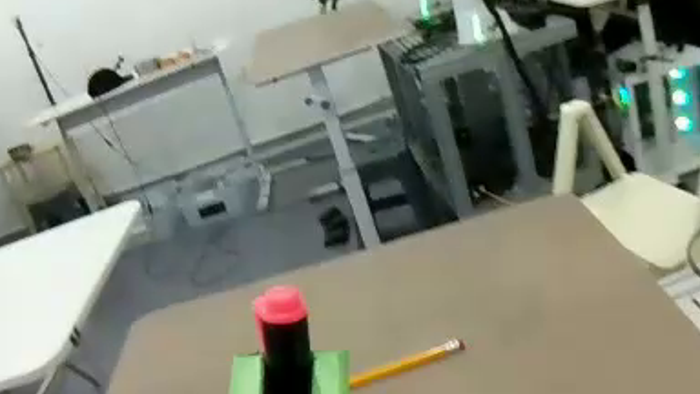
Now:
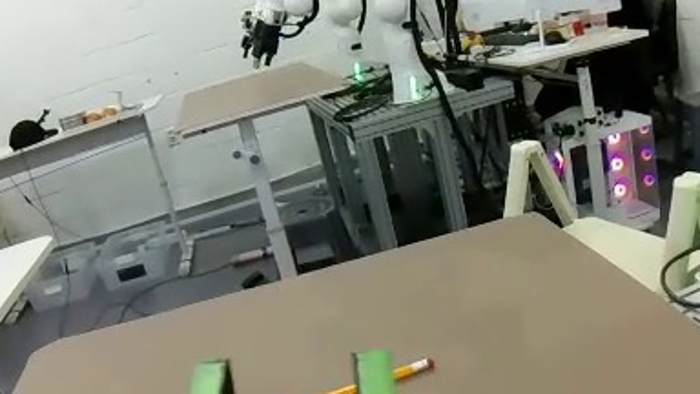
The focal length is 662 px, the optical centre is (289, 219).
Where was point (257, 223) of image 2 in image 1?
[332, 158]
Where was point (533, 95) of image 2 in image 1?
[600, 22]
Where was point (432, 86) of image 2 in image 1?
[496, 27]
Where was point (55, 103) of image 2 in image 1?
[128, 46]
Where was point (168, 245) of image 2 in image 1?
[246, 181]
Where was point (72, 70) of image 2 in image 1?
[142, 14]
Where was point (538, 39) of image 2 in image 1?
out of view
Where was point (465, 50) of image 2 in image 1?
out of view
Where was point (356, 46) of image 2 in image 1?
out of view
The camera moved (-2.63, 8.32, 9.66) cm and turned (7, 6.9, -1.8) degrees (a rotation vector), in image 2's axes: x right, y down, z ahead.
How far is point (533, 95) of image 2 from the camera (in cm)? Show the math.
In image 1: (600, 22)
Lens distortion: too large to triangulate
Depth ≈ 272.3 cm
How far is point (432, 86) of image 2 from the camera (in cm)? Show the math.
In image 1: (496, 27)
Lens distortion: too large to triangulate
Depth ≈ 222.5 cm
